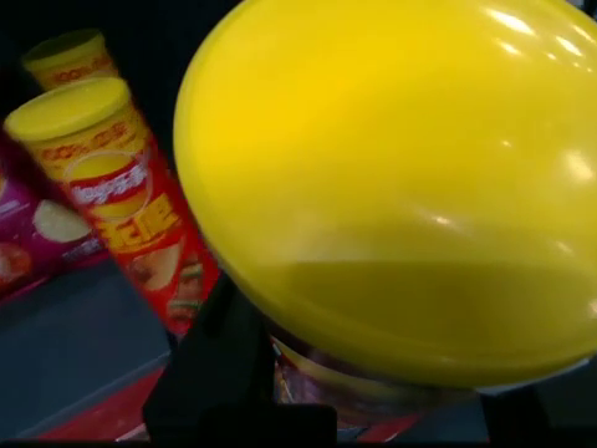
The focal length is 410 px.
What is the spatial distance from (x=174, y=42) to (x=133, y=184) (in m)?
0.314

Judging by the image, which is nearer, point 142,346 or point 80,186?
point 80,186

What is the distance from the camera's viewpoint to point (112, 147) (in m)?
0.259

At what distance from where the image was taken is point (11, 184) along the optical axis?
43.0 cm

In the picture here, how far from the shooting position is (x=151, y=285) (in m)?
0.319

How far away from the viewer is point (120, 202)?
0.273 meters

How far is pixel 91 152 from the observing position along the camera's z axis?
25.4 cm

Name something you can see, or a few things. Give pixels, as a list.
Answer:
- yellow lid [438,187]

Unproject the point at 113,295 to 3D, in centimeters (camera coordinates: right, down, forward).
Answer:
(-18.6, 7.3, 42.6)

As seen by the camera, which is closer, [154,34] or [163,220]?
[163,220]

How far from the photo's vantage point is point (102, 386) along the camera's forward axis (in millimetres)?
342

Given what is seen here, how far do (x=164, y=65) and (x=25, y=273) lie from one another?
28.6 cm

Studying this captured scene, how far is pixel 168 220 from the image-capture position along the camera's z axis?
0.299m

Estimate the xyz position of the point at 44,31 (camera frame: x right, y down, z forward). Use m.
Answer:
(-0.273, -0.208, 0.463)

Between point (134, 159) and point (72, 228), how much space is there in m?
0.231

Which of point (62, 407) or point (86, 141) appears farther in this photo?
point (62, 407)

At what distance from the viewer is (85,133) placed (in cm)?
24.9

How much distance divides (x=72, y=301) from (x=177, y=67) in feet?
0.996
